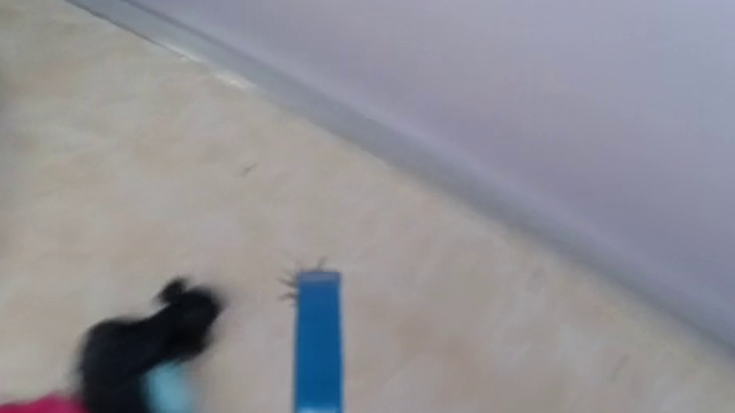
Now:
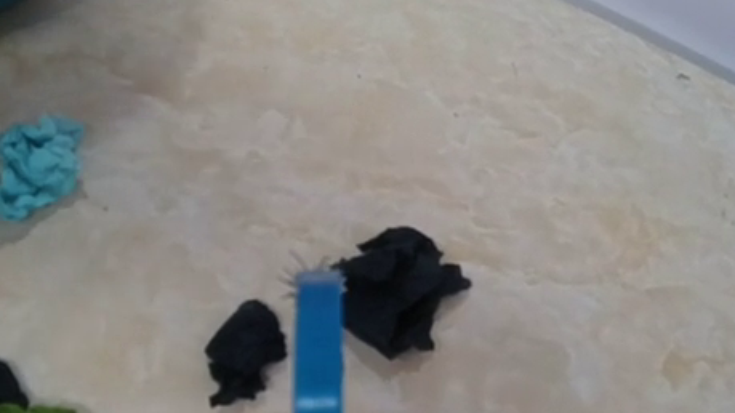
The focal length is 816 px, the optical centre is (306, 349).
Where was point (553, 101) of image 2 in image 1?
[389, 326]
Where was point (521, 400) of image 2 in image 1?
out of view
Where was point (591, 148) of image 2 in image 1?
[423, 385]
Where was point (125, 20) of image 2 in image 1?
out of view
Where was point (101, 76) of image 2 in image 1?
out of view
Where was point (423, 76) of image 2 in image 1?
[249, 300]
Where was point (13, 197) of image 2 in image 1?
out of view
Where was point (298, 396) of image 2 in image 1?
moved
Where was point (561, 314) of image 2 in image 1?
out of view
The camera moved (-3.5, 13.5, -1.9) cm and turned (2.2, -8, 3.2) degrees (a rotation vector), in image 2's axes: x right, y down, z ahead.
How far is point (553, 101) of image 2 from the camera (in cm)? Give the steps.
Same point in image 1: (389, 326)
Lens distortion: too large to triangulate
Estimated depth: about 42.6 cm
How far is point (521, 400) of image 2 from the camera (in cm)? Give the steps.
Same point in image 1: out of view, so can't triangulate
Estimated depth: about 33.0 cm
